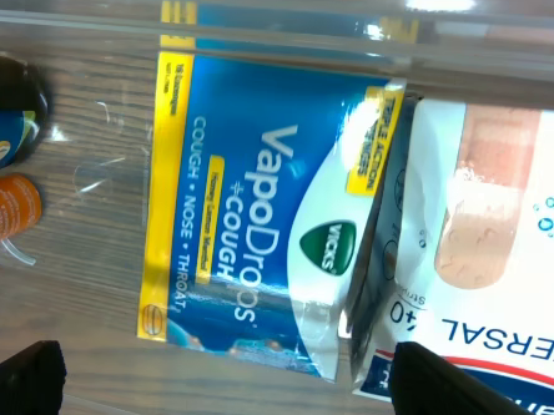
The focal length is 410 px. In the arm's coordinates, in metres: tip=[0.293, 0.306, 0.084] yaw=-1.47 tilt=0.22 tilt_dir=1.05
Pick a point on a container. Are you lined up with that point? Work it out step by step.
Container: at (525, 50)
Spot straight below the gripper: (250, 266)
Offset right in the image ~ 0.092 m
Offset up in the image ~ 0.076 m
Image right, in the arm's axes = (cos(yaw), sin(yaw)) = (cos(-1.47), sin(-1.47)) = (0.101, -0.995)
Image up, in the arm's axes = (-sin(yaw), cos(yaw)) = (0.995, 0.101)
Move = offset right * image right + offset up * image up = 0.092 * (0.101, -0.995) + 0.076 * (0.995, 0.101) = (0.085, -0.084) m
Goal = tip + move = (0.293, 0.306) + (0.085, -0.084) = (0.378, 0.222) m
Length of the move = sqrt(0.085**2 + (-0.084)**2) = 0.120 m
Lined up (within 0.02 m)? 0.120 >= 0.02, so no
